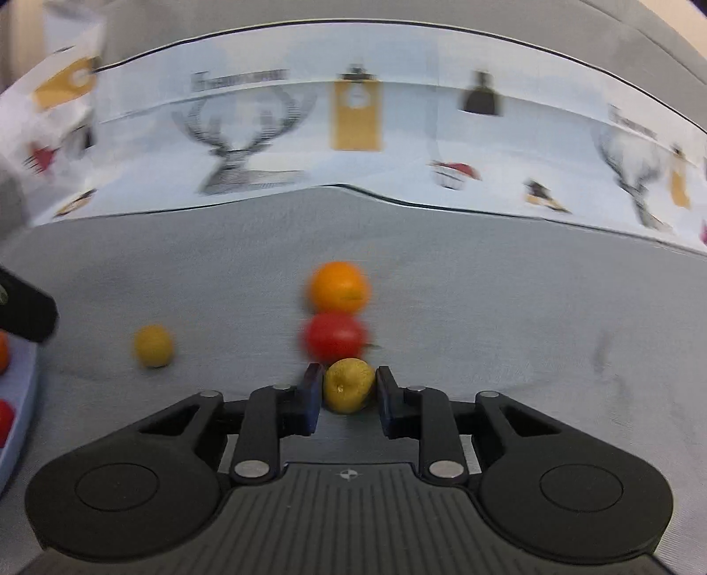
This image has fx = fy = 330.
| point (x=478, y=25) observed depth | 30.5 cm |
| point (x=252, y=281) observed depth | 22.1 cm |
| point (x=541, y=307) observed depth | 21.2 cm |
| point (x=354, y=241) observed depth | 25.6 cm |
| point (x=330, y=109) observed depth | 37.9 cm |
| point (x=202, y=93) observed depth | 35.6 cm |
